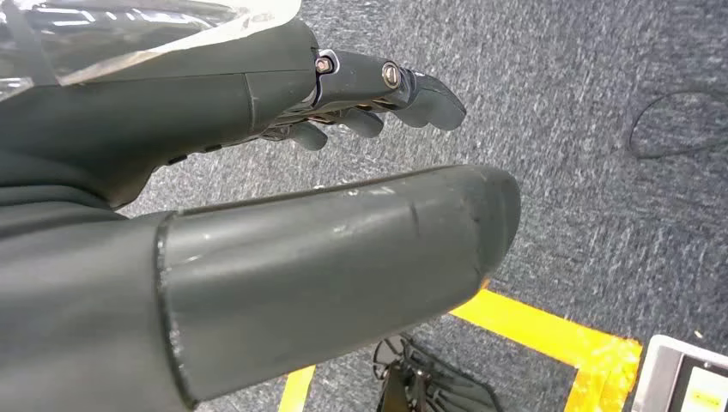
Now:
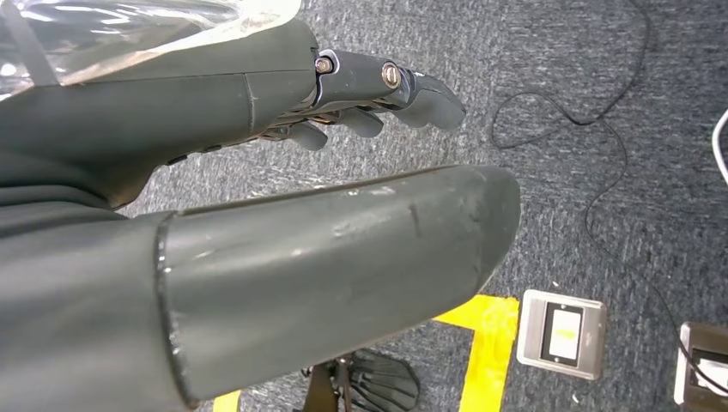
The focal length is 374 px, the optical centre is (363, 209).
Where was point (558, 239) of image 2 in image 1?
[709, 280]
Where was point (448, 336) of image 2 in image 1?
[544, 368]
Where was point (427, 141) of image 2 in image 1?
[544, 142]
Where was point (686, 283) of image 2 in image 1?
out of view
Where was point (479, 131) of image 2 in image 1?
[612, 135]
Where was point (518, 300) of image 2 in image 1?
[642, 345]
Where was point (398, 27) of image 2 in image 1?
[522, 8]
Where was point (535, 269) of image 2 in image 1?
[670, 311]
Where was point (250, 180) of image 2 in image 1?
[341, 168]
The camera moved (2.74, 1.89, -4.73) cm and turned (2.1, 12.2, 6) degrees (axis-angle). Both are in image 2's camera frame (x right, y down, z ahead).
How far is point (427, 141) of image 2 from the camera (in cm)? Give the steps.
In image 1: (544, 142)
Lens distortion: small
Without the rotation = (544, 142) rotated by (-2.1, -12.2, -6) degrees = (447, 147)
Disparity in x = 447 − 427 = 20 px
Pixels from centre = 447 − 363 = 84 px
Depth = (focal length × move right − pixels from centre × move ahead) ÷ disparity = (374 × 2.74 − 84 × (-4.73)) ÷ 20 = (1024.76 − (-397.32)) ÷ 20 = 1422.08 ÷ 20 = 71.1 cm
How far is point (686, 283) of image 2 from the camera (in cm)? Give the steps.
In image 1: out of view, so can't triangulate
Estimated depth ≈ 54.9 cm
